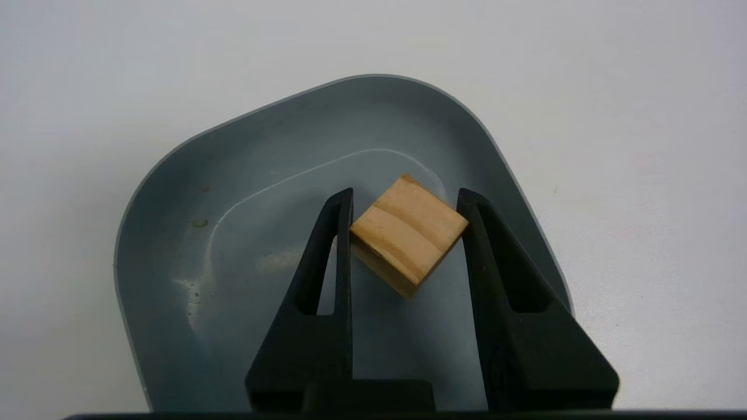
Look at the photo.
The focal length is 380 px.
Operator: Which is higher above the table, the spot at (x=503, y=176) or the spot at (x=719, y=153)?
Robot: spot at (x=503, y=176)
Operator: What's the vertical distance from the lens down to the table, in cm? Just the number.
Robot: 15.0
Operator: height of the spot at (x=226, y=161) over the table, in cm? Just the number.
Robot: 1.5
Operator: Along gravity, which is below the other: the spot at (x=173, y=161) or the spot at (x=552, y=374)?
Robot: spot at (x=173, y=161)
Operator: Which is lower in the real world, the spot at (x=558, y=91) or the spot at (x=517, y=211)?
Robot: spot at (x=558, y=91)
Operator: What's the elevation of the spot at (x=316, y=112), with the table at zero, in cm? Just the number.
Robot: 1.8
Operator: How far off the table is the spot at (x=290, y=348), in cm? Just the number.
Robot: 7.4
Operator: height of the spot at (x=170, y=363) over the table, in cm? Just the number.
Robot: 1.7
